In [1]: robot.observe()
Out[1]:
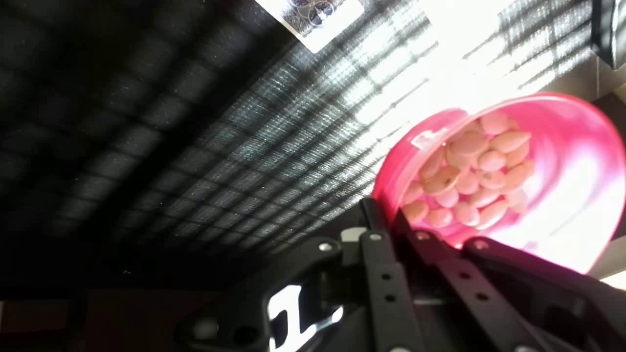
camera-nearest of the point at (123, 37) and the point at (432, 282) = point at (432, 282)
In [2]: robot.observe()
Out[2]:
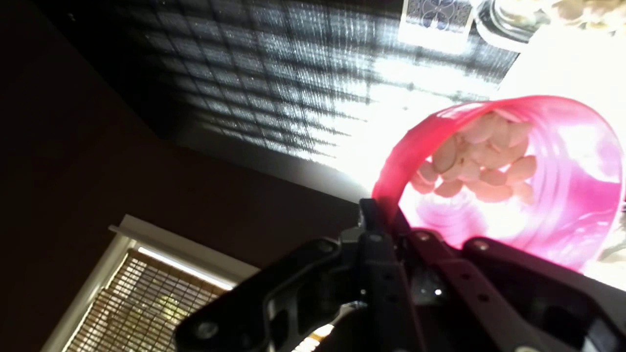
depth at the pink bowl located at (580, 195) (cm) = 17.9
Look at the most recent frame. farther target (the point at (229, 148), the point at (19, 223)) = point at (19, 223)
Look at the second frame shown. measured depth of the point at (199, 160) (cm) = 139.7
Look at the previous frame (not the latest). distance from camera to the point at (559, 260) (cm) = 18.9
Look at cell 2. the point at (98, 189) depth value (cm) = 137.7
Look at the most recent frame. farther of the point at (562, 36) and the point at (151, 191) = point at (151, 191)
